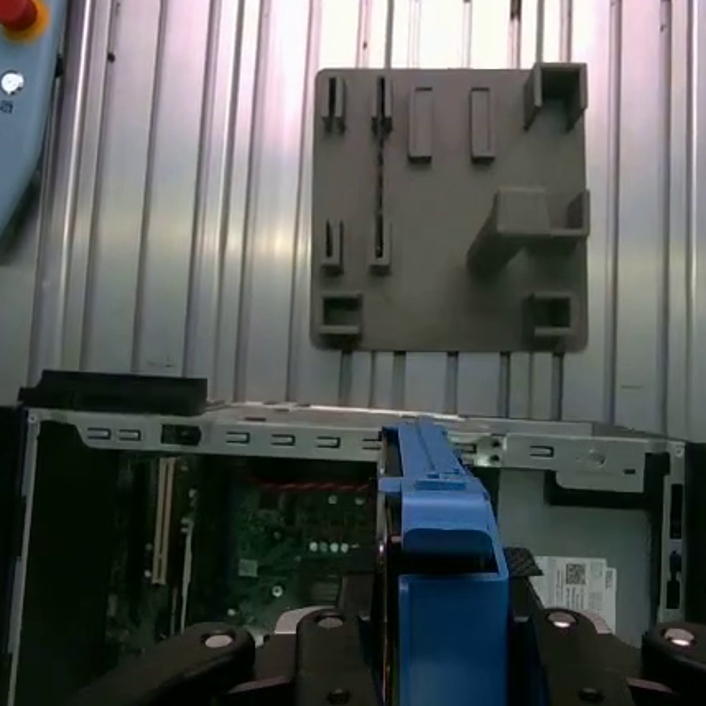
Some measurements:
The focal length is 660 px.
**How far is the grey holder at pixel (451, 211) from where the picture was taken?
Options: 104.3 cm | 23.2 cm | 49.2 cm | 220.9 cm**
49.2 cm

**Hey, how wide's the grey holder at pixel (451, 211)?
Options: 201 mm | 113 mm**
201 mm

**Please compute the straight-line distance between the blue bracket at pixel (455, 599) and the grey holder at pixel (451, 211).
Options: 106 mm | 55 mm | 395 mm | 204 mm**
395 mm

